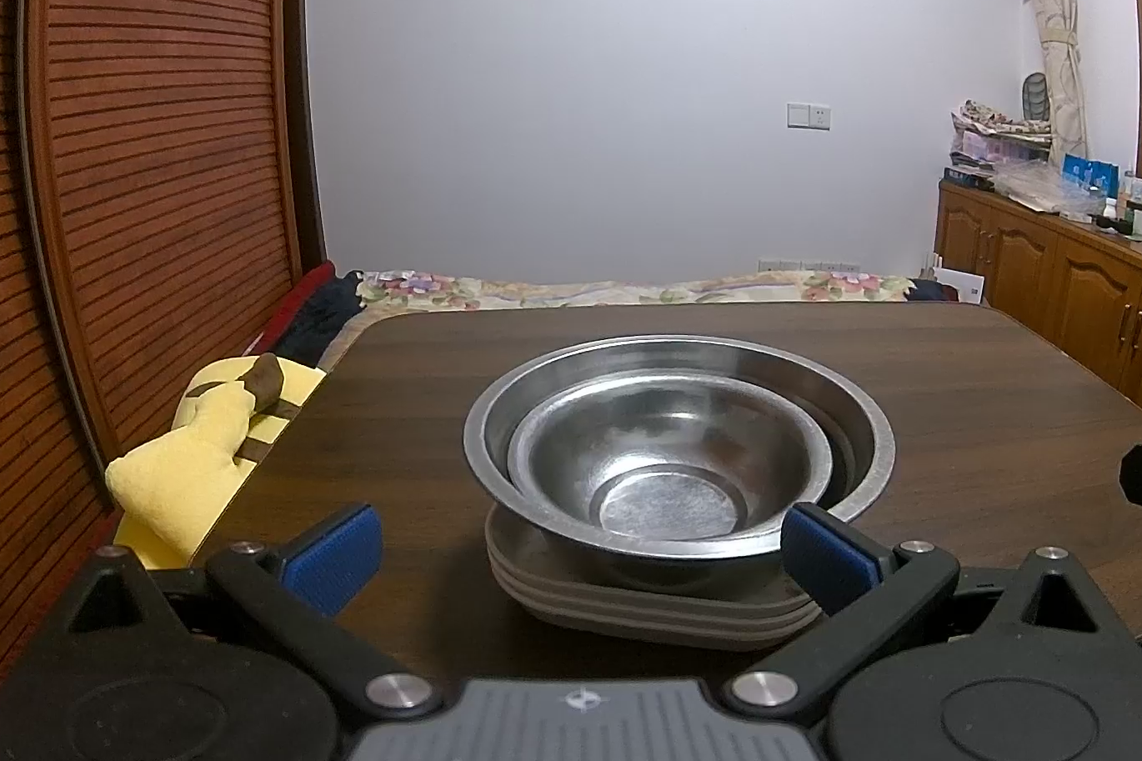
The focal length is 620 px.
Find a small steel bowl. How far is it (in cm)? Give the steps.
Pixel: (669, 480)
Endpoints: (508, 452), (831, 457)
Apparent size = √((831 - 508)² + (457 - 452)²) = 323 px
Actual size ≈ 13.6 cm
Distance = focal length × actual size / apparent size = 620 × 13.6 / 323 = 26.1 cm
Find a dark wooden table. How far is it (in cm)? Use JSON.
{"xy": [999, 405], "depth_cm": 40.0}
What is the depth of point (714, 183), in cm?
217.7
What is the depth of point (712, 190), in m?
2.188
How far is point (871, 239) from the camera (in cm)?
222.7
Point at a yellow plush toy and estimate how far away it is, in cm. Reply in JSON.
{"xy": [198, 447], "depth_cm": 46.7}
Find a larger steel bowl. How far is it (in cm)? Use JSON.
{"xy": [848, 409], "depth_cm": 26.2}
